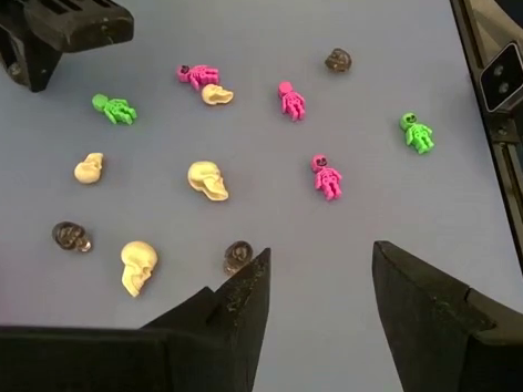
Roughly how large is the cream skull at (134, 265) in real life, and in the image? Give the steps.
True size ≈ 2.8 cm
Edge pixels: (123, 283), (148, 244)
Size in the image = √((148 − 123)² + (283 − 244)²) = 46 px
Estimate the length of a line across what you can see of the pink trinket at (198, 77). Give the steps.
True size ≈ 3.3 cm
Edge pixels: (179, 78), (219, 76)
Size in the image = √((219 − 179)² + (78 − 76)²) = 40 px
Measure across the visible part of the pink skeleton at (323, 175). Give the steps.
True size ≈ 3.3 cm
Edge pixels: (311, 161), (339, 195)
Size in the image = √((339 − 311)² + (195 − 161)²) = 44 px
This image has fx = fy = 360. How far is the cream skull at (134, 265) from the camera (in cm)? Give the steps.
Distance from the camera = focal length × true size ÷ size in the image = 360 × 2.8 ÷ 46 = 21.9 cm
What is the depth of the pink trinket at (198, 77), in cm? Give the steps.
Distance from the camera = focal length × true size ÷ size in the image = 360 × 3.3 ÷ 40 = 29.7 cm
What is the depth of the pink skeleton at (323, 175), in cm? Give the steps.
Distance from the camera = focal length × true size ÷ size in the image = 360 × 3.3 ÷ 44 = 27.0 cm
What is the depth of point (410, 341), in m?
0.079
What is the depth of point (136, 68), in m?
0.308
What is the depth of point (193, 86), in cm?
30.3
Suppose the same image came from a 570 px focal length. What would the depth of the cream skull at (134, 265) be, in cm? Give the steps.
Distance from the camera = focal length × true size ÷ size in the image = 570 × 2.8 ÷ 46 = 34.7 cm
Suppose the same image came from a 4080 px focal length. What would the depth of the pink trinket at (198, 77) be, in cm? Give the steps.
Distance from the camera = focal length × true size ÷ size in the image = 4080 × 3.3 ÷ 40 = 336.6 cm
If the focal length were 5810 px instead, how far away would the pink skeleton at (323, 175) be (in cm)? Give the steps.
Distance from the camera = focal length × true size ÷ size in the image = 5810 × 3.3 ÷ 44 = 435.8 cm
